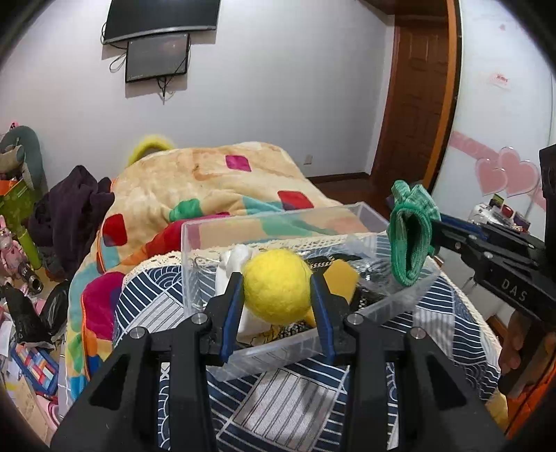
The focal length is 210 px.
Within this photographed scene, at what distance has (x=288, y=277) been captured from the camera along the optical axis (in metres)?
0.118

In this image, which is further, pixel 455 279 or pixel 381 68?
pixel 381 68

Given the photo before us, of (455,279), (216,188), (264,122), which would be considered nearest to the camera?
(216,188)

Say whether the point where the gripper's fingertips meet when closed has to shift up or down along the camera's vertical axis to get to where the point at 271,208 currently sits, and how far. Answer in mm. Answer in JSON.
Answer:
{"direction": "up", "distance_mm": 74}

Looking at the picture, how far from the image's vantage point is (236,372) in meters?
0.141

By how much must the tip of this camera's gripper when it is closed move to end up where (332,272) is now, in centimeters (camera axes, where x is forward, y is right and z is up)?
(5.7, 4.9, -0.9)

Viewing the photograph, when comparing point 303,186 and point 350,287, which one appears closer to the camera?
point 350,287

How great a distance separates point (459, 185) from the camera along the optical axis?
0.909 metres

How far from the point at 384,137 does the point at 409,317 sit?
222.3cm

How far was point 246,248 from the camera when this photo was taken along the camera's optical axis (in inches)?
8.50

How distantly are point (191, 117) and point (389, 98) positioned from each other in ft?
6.210

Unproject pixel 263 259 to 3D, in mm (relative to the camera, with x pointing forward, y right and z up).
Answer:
(128, -9, -21)

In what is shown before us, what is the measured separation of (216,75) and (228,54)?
0.169 m

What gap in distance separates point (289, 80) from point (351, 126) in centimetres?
82.6

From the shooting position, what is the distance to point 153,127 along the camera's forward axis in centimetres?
111.1

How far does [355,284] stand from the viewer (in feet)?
0.598

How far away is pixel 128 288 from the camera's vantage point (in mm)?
224

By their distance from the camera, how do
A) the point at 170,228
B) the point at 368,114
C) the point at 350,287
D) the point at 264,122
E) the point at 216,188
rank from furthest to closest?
1. the point at 368,114
2. the point at 264,122
3. the point at 216,188
4. the point at 170,228
5. the point at 350,287

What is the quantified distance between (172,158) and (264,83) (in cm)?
104.9

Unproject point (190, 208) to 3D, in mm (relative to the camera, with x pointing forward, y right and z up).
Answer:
(518, -224, 42)

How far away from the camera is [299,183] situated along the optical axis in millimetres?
710

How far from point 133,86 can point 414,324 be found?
1.599 meters

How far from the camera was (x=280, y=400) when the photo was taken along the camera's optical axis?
0.142 m

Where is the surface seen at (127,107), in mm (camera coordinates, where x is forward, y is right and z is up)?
(941, -947, 733)

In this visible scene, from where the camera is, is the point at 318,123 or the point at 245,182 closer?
the point at 245,182

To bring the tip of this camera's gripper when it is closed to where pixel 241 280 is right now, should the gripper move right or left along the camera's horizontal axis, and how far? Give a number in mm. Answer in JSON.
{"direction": "left", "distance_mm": 21}

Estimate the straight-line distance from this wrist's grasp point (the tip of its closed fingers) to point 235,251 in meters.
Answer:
0.090
